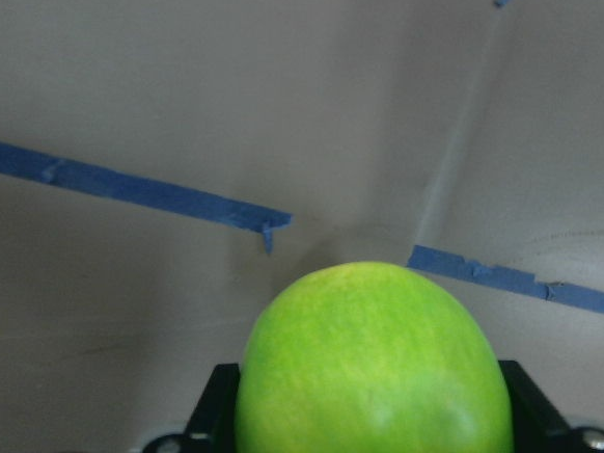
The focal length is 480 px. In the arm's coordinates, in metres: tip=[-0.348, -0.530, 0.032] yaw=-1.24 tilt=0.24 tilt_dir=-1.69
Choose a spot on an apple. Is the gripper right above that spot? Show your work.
Apple: at (366, 360)
Going straight down, the gripper lands at: (339, 330)
Offset right in the picture ≈ -0.007 m (measured in the arm's xy plane; from this camera angle, the point appears right of the landing spot)
Offset up in the picture ≈ 0.023 m (measured in the arm's xy plane; from this camera angle, the point appears below the landing spot)
Picture right, in the arm's axes = (cos(yaw), sin(yaw)) = (cos(-1.24), sin(-1.24)) = (0.325, -0.946)
Picture up, in the arm's axes = (-sin(yaw), cos(yaw)) = (0.946, 0.325)
Move = offset right × picture right + offset up × picture up = -0.007 × (0.325, -0.946) + 0.023 × (0.946, 0.325) = (0.019, 0.014) m
Target = tip + move = (-0.348, -0.530) + (0.019, 0.014) = (-0.329, -0.516) m
Length of the move = √(0.019² + 0.014²) = 0.024 m
Lined up (within 0.02 m)? 0.024 ≥ 0.02, so no
